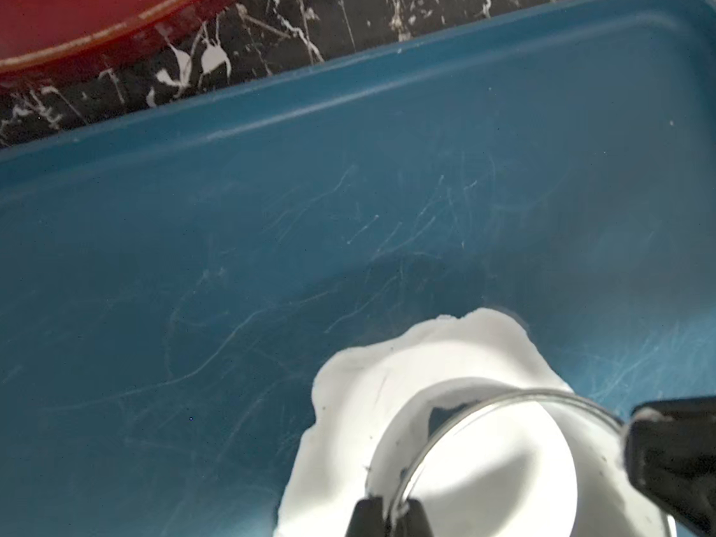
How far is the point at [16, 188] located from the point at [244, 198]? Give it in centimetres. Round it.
It comes to 6 centimetres.

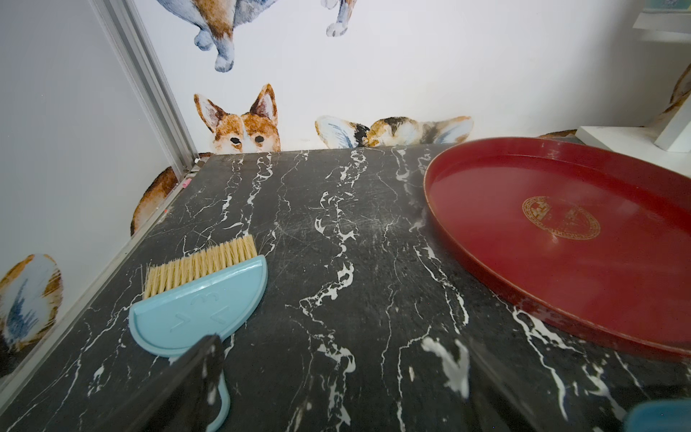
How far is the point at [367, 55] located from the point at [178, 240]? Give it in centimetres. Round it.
It comes to 38 centimetres.

